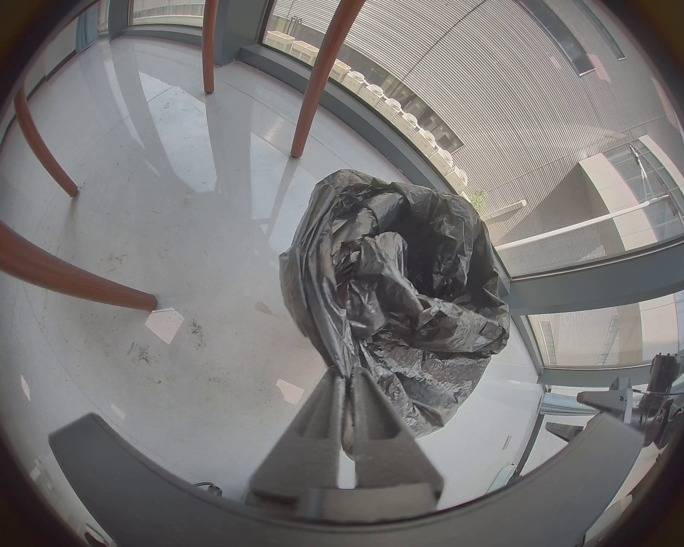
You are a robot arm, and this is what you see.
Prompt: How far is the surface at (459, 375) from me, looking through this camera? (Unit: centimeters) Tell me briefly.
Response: 14.3 centimeters from the camera.

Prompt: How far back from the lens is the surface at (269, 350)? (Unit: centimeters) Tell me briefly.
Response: Estimated at 30.3 centimeters.

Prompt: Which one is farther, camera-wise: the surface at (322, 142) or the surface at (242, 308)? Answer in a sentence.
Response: The more distant is the surface at (322, 142).

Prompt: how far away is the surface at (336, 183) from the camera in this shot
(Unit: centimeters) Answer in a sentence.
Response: That's 11.5 centimeters.

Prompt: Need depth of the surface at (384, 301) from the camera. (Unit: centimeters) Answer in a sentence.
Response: I'd say 10.0 centimeters.

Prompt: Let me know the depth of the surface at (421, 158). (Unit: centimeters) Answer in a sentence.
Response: I'd estimate 51.7 centimeters.

